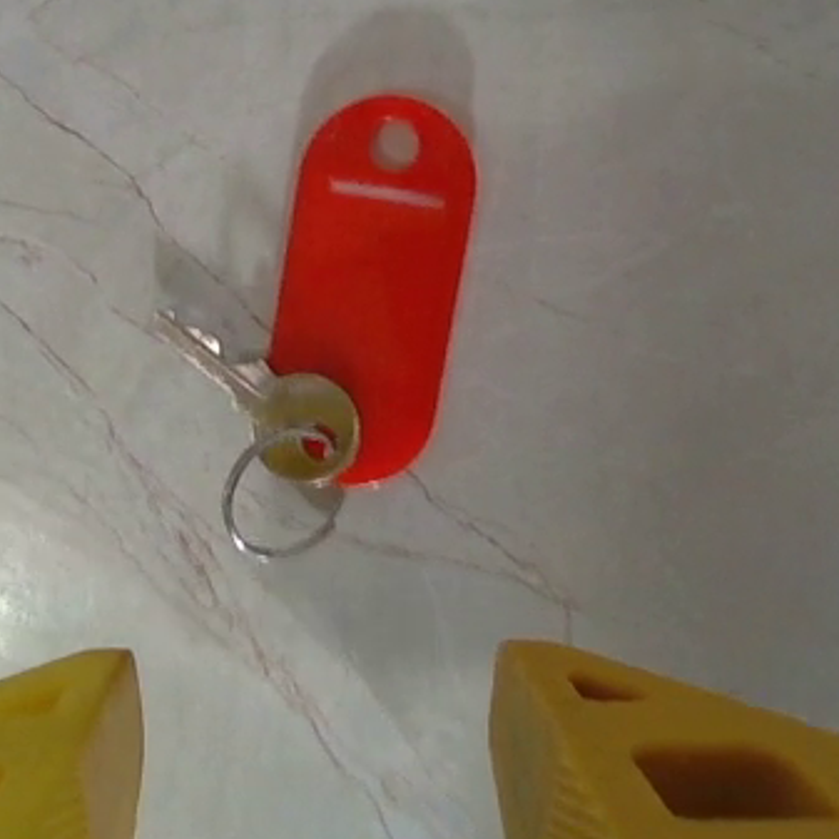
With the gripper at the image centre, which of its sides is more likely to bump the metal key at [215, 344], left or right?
left
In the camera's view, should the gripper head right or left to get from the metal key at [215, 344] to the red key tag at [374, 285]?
right
